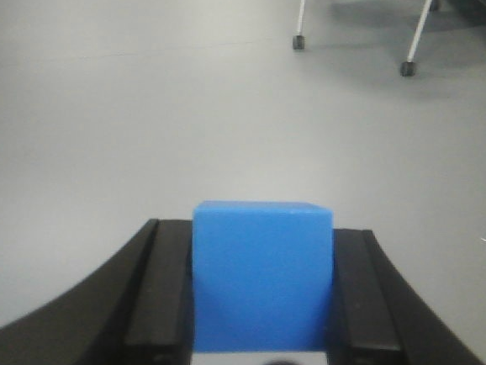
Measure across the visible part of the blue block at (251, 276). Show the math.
Real span ≈ 3.8 cm
Edges: (192, 276), (331, 276)
Apparent span = 331 - 192 = 139 px
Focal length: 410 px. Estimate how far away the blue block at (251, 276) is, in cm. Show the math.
Depth = focal length · real span / apparent span = 410 · 3.8 / 139 = 11.2 cm
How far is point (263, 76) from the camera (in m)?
1.62
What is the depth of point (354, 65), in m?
1.65
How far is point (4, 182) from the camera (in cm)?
131.9
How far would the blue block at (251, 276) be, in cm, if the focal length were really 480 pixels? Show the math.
Depth = focal length · real span / apparent span = 480 · 3.8 / 139 = 13.1 cm
